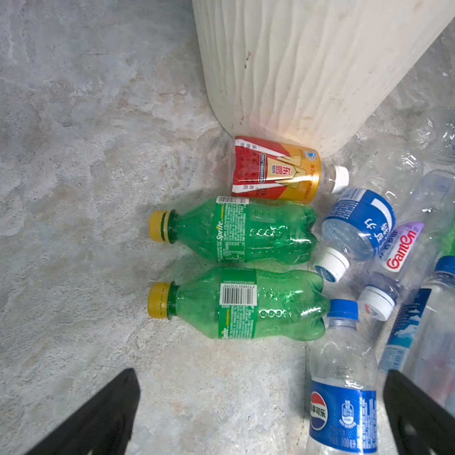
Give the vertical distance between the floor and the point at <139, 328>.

0.0 centimeters

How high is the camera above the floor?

28.2 centimeters

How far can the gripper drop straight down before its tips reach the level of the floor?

17.9 centimeters

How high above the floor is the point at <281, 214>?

5.8 centimeters

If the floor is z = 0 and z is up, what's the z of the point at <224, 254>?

4.3 centimeters

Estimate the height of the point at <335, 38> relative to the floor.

16.3 centimeters

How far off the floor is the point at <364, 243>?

5.7 centimeters

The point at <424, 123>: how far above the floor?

0.0 centimeters

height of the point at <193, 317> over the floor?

4.7 centimeters

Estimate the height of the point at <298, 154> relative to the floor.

5.8 centimeters

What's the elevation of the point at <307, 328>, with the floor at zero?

4.9 centimeters

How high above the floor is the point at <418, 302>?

4.0 centimeters

